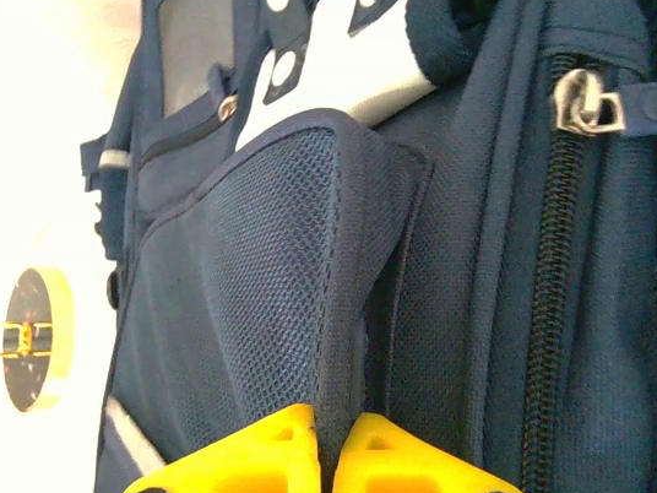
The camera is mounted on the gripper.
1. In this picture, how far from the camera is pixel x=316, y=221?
9.8 cm
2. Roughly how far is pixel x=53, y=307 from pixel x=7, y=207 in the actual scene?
12.5 cm
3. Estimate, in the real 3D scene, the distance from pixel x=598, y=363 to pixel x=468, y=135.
5.4 cm
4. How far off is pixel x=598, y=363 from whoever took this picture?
9.4 cm
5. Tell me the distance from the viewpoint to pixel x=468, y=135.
10.6 cm
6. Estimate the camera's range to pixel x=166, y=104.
30.1 cm
